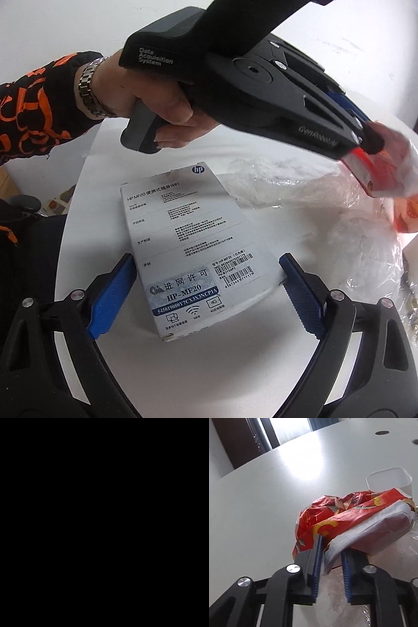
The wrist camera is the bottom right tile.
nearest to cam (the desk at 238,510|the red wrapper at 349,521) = red wrapper
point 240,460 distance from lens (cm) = 199
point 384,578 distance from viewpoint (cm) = 7
